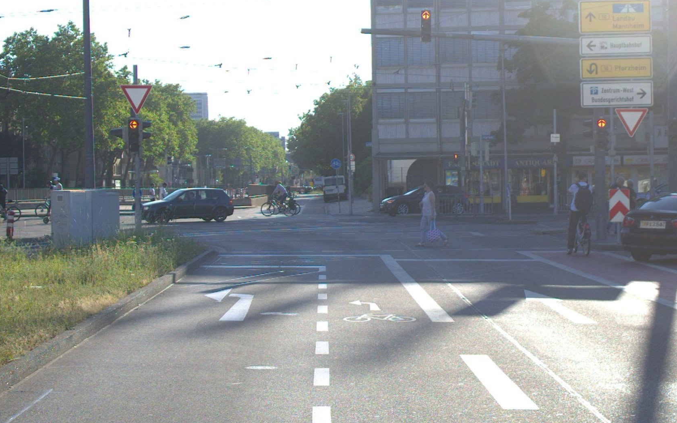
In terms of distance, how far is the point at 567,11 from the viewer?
7699 centimetres

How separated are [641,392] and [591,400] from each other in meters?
0.42

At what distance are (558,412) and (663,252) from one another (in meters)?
18.5

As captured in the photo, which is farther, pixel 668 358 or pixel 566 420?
pixel 668 358

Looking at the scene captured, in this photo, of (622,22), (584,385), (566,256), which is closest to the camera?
(584,385)

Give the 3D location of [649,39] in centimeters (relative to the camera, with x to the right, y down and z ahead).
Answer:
(803, -440, 3583)

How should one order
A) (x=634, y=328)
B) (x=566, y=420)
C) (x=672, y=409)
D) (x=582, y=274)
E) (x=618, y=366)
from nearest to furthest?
1. (x=566, y=420)
2. (x=672, y=409)
3. (x=618, y=366)
4. (x=634, y=328)
5. (x=582, y=274)

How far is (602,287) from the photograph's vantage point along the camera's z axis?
68.6ft

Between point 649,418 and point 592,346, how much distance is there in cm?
421

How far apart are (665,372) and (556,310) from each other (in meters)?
5.54

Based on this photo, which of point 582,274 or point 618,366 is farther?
point 582,274

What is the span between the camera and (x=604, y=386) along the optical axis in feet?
35.2

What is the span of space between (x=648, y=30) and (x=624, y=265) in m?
11.2

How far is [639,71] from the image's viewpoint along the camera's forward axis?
35.8m

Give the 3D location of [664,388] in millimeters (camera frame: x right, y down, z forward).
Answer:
(2458, 1326, 10469)

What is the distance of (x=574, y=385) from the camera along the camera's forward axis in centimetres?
1073

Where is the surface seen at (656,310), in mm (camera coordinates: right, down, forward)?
(3910, 1214, 17081)

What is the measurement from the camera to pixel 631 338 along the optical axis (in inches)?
556

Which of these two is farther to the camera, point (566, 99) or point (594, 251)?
point (566, 99)

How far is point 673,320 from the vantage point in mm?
16047

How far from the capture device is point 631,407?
31.8 ft

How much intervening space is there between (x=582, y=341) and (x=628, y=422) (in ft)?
15.1

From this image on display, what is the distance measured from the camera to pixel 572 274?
932 inches
